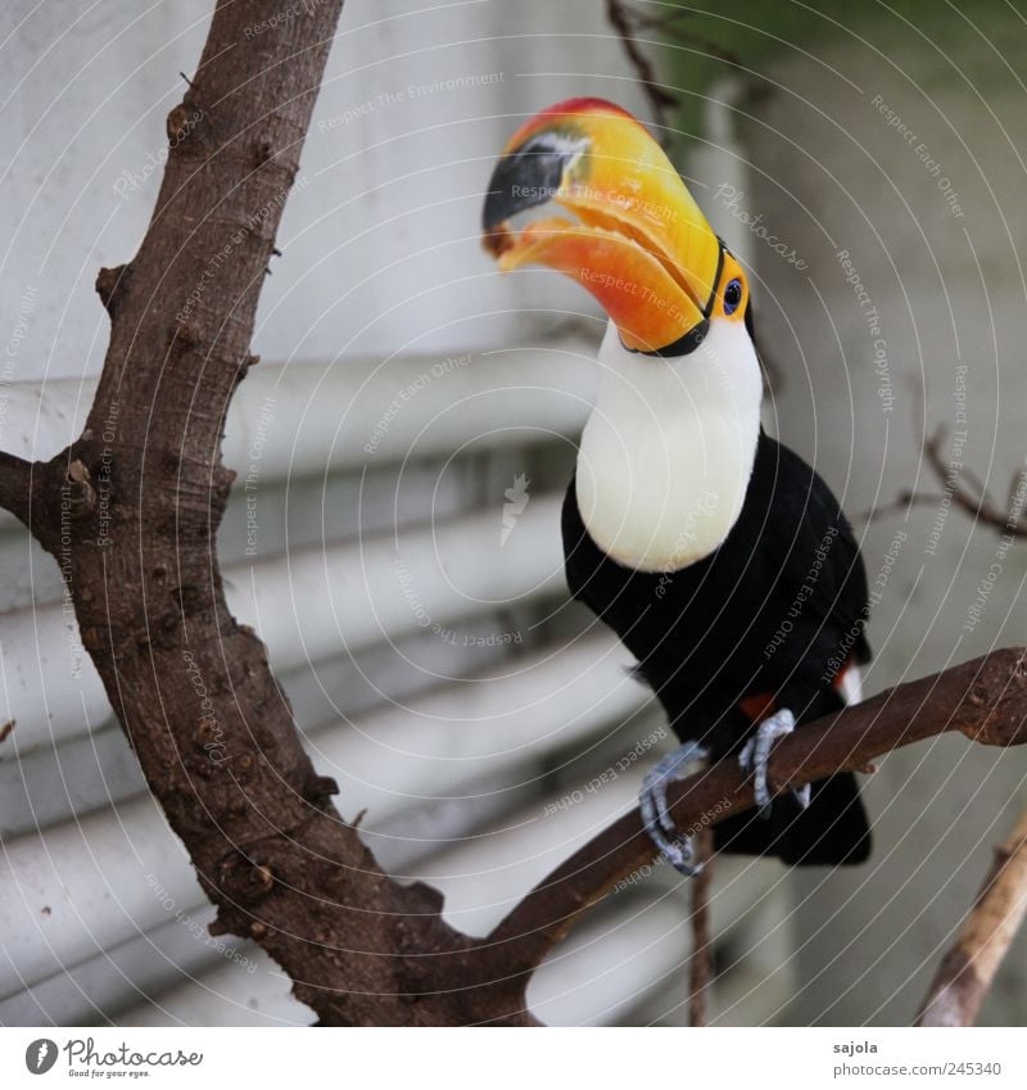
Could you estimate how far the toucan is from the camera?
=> 818 mm
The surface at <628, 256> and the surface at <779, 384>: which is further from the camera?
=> The surface at <779, 384>
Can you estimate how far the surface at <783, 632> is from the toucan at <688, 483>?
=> 87 mm
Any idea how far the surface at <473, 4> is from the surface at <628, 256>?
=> 154 mm
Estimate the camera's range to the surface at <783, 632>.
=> 831 mm
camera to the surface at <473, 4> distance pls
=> 819 mm
